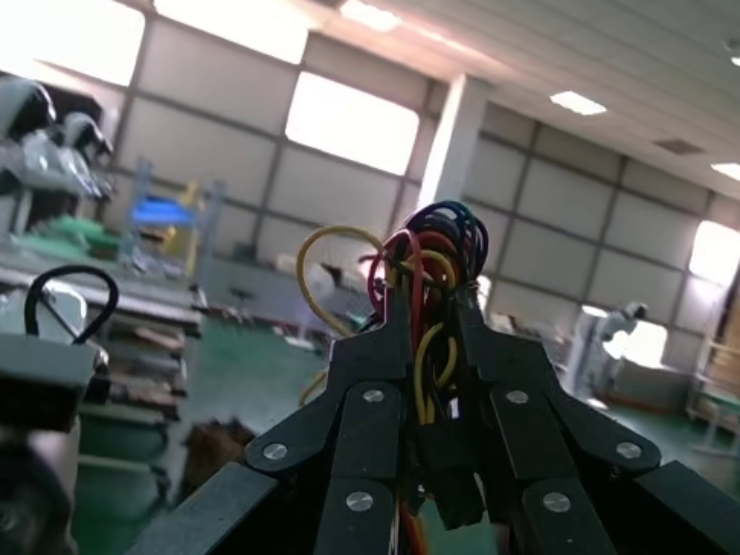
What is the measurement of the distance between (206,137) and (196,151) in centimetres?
21.9

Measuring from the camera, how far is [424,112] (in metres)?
8.99

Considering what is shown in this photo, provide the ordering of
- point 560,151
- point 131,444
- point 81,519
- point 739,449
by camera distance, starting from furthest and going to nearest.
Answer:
point 560,151
point 739,449
point 131,444
point 81,519

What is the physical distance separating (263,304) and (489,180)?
3372mm

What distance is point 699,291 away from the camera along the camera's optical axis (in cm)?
948.3

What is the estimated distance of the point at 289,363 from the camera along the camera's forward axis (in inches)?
259.29

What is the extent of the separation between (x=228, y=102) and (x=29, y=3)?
2461 mm

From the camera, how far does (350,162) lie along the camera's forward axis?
29.119 feet

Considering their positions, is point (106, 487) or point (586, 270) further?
point (586, 270)

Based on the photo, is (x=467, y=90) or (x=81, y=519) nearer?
(x=81, y=519)

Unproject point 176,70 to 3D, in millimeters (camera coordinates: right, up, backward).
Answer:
(-2379, 2541, -8361)

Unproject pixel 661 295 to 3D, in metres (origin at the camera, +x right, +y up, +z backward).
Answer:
(4.178, -0.254, -9.383)

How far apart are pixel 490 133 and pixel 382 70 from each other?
164.0 cm

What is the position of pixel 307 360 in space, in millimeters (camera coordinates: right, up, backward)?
(-639, -864, -6877)

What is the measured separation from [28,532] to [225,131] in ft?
28.19

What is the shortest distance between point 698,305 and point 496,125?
3.99 m

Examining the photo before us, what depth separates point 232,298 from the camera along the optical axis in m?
8.42

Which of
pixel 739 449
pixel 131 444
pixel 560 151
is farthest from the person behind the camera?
pixel 560 151

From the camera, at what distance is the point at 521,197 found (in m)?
8.93

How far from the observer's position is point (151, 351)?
393.2 centimetres

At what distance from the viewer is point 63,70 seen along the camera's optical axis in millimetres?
8104

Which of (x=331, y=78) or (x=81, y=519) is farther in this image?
(x=331, y=78)

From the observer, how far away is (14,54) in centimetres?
798.8
